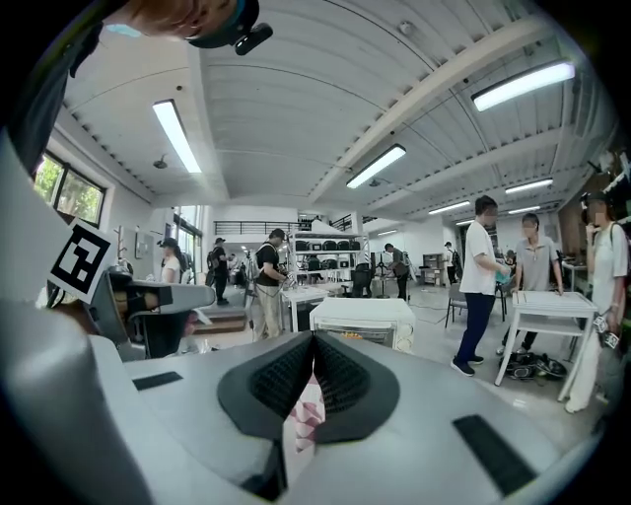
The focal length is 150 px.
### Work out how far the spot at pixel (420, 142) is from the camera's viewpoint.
161.3 centimeters.

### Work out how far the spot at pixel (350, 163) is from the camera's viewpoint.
201.4 centimeters.

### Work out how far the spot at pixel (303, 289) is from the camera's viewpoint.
242.8 centimeters.

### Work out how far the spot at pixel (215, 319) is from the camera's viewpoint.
242.4 centimeters.

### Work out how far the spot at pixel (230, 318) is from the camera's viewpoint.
255.5 centimeters.

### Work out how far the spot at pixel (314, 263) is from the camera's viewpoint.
304.4 centimeters.

